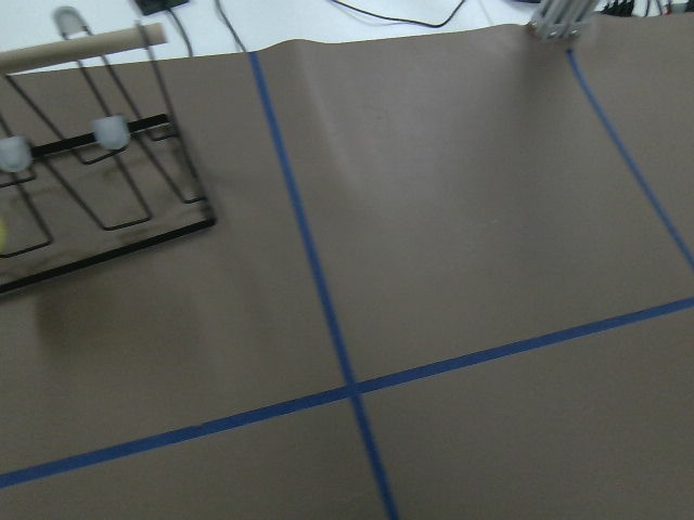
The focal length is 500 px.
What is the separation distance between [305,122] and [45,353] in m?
0.336

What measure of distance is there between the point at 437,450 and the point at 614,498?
160 millimetres

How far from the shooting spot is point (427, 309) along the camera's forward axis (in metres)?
0.484

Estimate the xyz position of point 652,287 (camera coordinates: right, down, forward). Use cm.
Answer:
(31.8, 2.7, 52.3)

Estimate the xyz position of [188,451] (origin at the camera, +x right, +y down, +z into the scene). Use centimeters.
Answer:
(-12.9, 15.4, 40.9)

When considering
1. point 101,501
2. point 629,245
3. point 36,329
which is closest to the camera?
point 101,501

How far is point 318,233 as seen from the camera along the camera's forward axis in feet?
1.643

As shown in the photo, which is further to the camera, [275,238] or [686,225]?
[686,225]

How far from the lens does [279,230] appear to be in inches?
19.56

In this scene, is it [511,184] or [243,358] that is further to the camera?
[511,184]

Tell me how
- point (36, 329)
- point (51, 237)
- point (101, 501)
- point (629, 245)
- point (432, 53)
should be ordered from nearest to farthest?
1. point (101, 501)
2. point (36, 329)
3. point (51, 237)
4. point (629, 245)
5. point (432, 53)

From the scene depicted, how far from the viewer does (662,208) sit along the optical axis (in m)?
0.565

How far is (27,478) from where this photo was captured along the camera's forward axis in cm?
38.7

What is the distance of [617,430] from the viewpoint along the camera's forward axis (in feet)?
1.508

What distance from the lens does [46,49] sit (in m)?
0.327

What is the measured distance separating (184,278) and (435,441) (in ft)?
0.879

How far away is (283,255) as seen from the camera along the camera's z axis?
0.487 m

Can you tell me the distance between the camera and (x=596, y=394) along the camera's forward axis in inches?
18.53

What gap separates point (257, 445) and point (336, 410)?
72 mm

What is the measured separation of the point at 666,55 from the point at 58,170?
75.4 centimetres

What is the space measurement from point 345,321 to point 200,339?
131 millimetres

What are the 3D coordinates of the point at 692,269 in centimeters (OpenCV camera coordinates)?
(37.1, 0.8, 53.8)
